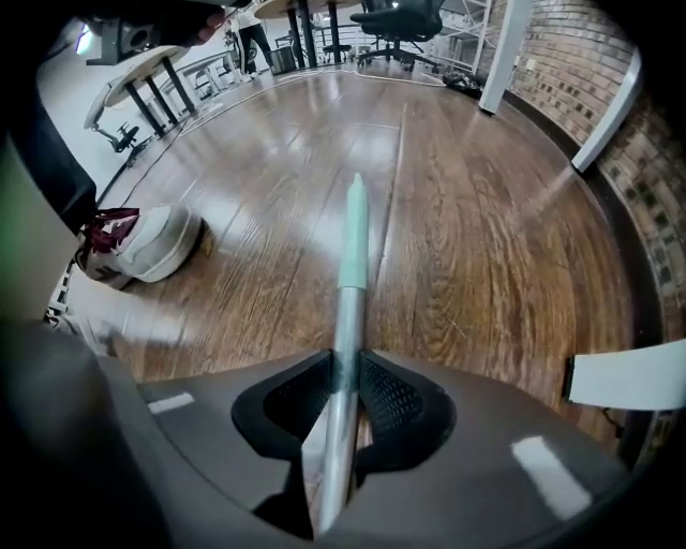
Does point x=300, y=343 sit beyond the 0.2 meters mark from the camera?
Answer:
No
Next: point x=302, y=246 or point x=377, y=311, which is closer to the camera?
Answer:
Point x=377, y=311
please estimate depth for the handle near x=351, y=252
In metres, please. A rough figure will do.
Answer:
0.13 meters
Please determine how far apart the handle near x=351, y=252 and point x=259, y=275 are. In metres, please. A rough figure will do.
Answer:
0.08 meters
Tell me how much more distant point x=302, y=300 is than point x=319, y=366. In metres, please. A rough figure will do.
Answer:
0.03 meters
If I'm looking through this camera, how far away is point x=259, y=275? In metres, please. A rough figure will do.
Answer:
0.13 meters
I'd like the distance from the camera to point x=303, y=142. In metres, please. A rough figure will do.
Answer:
0.20 meters
